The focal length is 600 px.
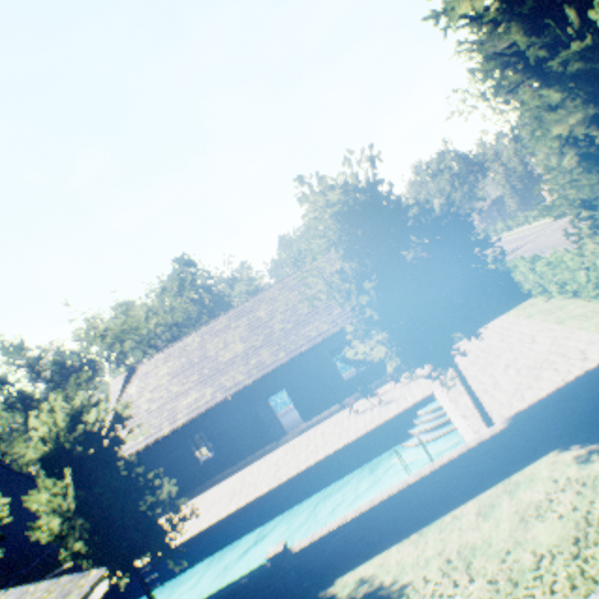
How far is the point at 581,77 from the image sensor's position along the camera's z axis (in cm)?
775

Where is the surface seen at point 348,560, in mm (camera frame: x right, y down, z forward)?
(1110, 5608, 13393)

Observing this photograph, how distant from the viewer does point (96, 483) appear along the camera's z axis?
14380 millimetres

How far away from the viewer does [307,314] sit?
1385 inches

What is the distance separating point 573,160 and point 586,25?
1.97 meters

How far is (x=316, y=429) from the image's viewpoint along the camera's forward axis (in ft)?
98.6

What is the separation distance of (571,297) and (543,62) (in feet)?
59.5

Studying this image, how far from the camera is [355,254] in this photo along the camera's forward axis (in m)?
14.1

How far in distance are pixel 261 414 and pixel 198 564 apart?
977cm

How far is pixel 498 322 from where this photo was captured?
2866 centimetres

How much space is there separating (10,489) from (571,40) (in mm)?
43630

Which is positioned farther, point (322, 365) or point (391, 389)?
point (322, 365)

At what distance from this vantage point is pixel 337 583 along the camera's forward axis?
12.7 metres

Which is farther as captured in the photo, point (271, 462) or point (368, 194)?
point (271, 462)

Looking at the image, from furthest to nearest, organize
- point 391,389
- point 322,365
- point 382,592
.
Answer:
point 322,365
point 391,389
point 382,592

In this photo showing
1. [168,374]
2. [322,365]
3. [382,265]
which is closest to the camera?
[382,265]

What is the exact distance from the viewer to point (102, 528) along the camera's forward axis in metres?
13.9

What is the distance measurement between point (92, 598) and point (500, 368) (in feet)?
57.5

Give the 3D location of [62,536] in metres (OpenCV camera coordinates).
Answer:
(-5.12, 5.13, 13.95)

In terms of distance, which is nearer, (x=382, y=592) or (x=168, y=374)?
(x=382, y=592)

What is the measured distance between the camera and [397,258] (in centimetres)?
1369

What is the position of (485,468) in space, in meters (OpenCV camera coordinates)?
(4.06, 3.62, 13.03)

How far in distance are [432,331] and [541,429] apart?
318 centimetres
